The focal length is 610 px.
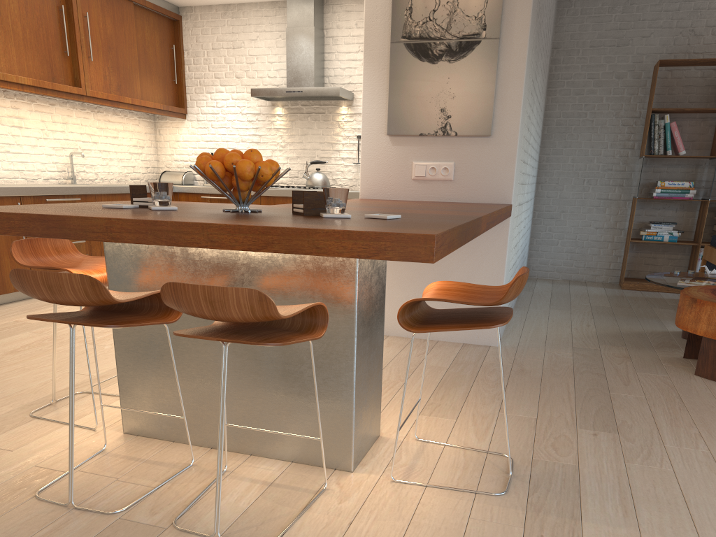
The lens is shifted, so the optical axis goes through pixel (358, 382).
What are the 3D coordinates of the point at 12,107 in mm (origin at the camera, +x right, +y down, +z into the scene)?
(-3081, -2448, 5431)

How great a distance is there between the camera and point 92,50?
5690 mm

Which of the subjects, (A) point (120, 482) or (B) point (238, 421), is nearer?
(A) point (120, 482)

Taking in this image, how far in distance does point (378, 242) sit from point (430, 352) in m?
2.37

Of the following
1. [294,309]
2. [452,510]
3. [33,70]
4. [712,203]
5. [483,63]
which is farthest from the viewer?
[712,203]

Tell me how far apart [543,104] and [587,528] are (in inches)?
212

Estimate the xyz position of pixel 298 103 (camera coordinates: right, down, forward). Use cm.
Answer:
(-66, -307, 672)

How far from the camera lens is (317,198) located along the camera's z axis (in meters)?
2.14

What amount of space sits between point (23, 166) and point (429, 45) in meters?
4.03

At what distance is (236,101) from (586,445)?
6.03 m

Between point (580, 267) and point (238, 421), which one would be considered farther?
point (580, 267)

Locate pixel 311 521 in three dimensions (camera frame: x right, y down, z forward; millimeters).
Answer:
(-149, 446, 1956)

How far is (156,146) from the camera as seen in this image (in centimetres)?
740

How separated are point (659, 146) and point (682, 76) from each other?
75 centimetres

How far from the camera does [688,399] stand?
3.17 meters

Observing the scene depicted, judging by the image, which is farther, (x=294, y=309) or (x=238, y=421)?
(x=238, y=421)

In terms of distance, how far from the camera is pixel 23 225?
1.92 metres

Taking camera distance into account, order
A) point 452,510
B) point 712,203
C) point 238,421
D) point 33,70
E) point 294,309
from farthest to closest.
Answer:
point 712,203 → point 33,70 → point 238,421 → point 452,510 → point 294,309

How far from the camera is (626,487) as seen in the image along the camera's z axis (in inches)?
87.7

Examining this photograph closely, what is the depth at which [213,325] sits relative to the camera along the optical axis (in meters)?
2.00

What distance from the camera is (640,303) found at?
5735 millimetres

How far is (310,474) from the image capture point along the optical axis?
2264mm

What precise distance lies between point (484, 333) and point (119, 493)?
2693 millimetres
